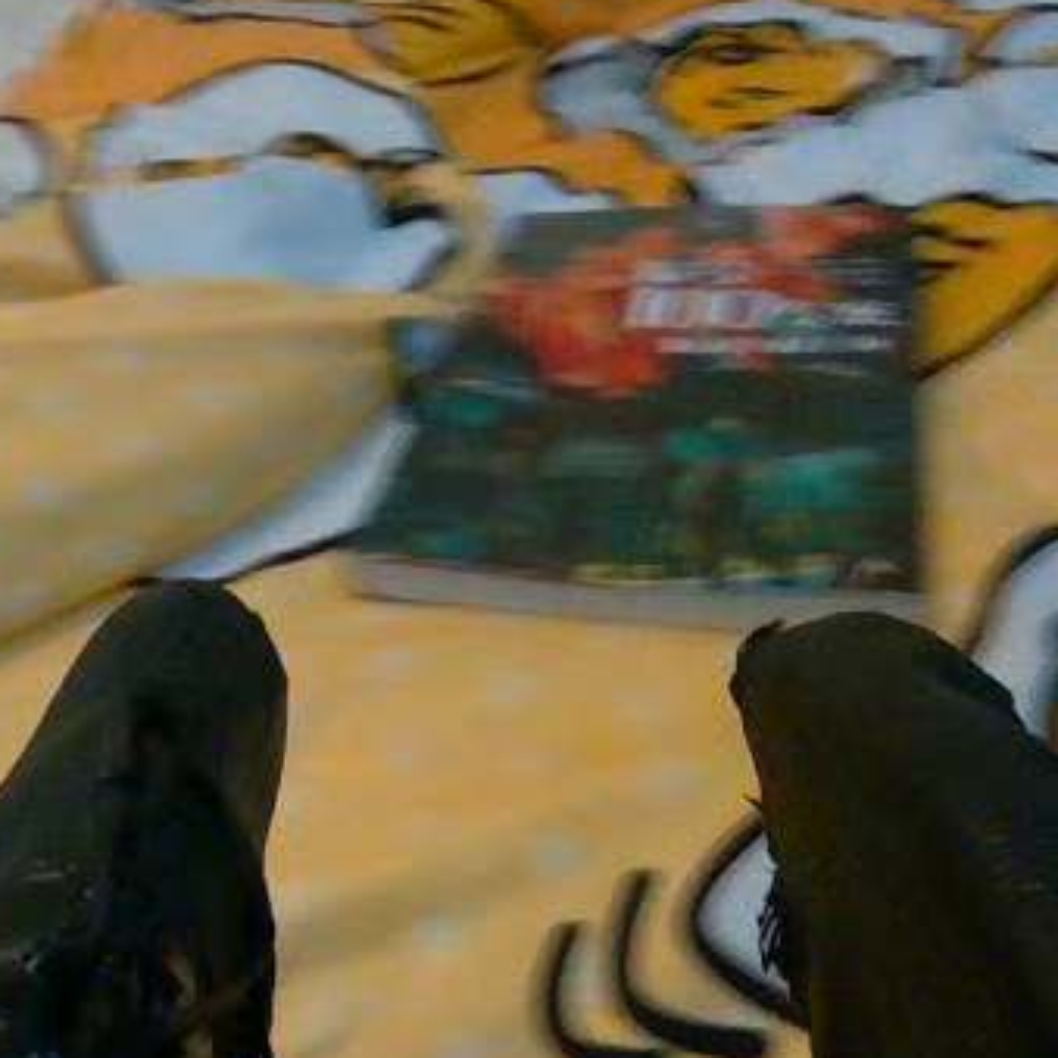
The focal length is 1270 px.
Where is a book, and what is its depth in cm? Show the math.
Position in the image: (666, 429)
Opposite edges: (417, 421), (913, 414)
Apparent size = sqrt((913 - 417)^2 + (421 - 414)^2) = 496 px
True size ≈ 13.9 cm
Depth = focal length * true size / apparent size = 1270 * 13.9 / 496 = 35.6 cm
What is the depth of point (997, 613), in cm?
29.0
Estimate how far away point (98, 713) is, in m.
0.08
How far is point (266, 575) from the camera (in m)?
0.35
